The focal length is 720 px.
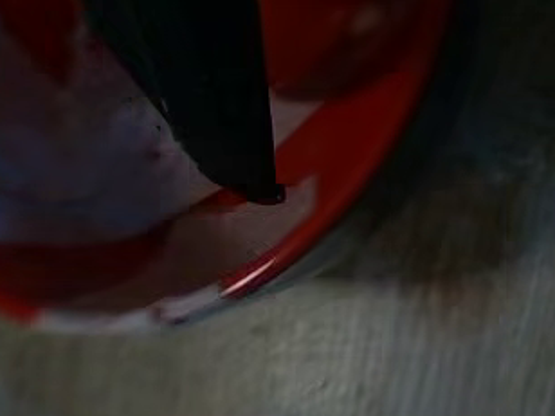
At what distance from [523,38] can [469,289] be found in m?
0.056

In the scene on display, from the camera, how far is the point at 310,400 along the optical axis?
0.563 ft

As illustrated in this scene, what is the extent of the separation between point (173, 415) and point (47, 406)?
0.044 m

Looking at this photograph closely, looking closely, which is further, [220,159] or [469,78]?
[469,78]

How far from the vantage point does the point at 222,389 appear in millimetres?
184

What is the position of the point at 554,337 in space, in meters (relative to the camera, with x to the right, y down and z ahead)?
(0.059, 0.028, 0.144)

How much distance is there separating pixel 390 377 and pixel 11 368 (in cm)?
11.9

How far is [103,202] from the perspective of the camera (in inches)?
6.56

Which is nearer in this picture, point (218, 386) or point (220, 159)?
point (220, 159)

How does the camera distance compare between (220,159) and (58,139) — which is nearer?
(220,159)

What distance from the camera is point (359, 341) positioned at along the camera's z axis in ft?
0.546

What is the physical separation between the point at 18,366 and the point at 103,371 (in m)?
0.032

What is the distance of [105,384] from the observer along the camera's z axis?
0.202 metres

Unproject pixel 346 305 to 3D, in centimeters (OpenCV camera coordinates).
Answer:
(1.7, 2.3, 16.9)

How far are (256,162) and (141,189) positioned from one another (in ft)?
0.247

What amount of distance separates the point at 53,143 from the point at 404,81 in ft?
0.309

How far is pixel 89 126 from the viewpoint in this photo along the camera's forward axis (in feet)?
0.574

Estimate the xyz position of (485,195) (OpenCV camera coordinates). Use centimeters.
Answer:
(4.6, -0.3, 15.4)

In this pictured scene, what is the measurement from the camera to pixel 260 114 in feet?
0.328

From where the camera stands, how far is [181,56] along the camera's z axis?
8.0 cm

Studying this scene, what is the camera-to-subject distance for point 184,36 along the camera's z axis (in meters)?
0.079
